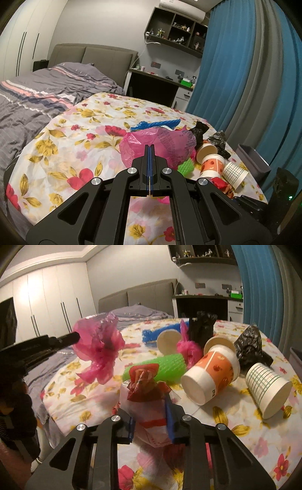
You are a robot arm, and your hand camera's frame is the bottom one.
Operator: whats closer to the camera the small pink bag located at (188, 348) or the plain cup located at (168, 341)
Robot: the small pink bag
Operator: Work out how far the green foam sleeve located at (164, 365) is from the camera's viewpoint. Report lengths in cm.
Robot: about 21.3 cm
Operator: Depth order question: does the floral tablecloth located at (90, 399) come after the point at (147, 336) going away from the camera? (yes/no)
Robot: no
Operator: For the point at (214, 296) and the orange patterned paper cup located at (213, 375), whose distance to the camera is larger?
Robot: the point at (214, 296)
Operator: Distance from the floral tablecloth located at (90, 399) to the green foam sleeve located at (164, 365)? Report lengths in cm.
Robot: about 16.2 cm
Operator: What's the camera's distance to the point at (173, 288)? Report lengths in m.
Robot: about 1.510 m
